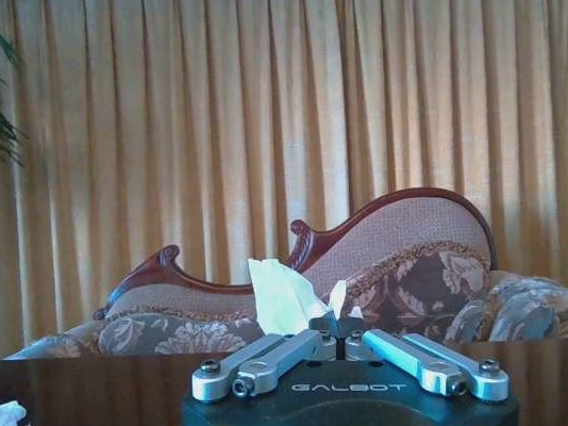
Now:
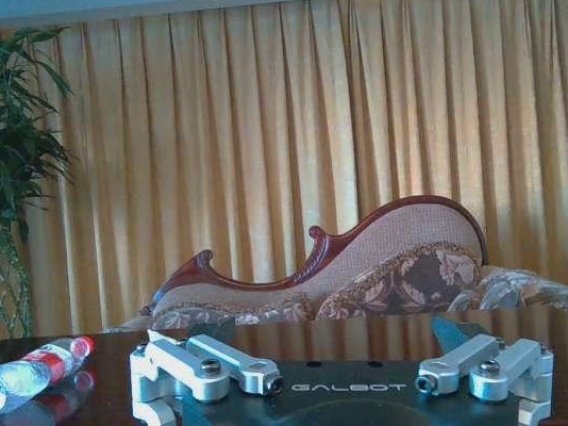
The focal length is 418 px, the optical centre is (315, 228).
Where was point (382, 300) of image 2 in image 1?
[374, 310]
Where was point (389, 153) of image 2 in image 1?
[386, 142]
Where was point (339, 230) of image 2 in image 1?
[327, 226]
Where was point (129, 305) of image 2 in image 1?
[89, 305]
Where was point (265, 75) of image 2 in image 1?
[248, 49]
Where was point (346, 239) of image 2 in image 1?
[334, 236]
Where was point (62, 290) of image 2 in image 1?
[13, 287]
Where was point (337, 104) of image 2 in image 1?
[329, 85]
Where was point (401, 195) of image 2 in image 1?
[398, 188]
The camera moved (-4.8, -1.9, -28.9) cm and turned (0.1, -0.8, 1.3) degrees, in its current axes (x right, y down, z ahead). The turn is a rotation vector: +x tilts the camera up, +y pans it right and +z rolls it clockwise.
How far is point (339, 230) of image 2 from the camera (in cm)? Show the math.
Same point in image 1: (327, 226)
Lens distortion: small
Corrected for the turn = (327, 226) rotated by (-0.1, 0.8, -1.3) degrees = (333, 226)
Parallax in x = 333 − 339 = -6 px, too small to triangulate
Depth ≈ 257.0 cm
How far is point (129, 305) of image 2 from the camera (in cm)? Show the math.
Same point in image 1: (89, 305)
Lens distortion: small
Corrected for the turn = (89, 305) rotated by (-0.1, 0.8, -1.3) degrees = (98, 310)
Parallax in x = 98 − 129 = -31 px
Pixels from centre = 98 − 315 = -217 px
Depth = (focal length × move right − pixels from centre × move ahead) ÷ parallax = (418 × (-4.8) − (-217) × (-28.9)) ÷ (-31) = (-2006.4 − 6271.3) ÷ (-31) = -8277.7 ÷ (-31) = 267.0 cm
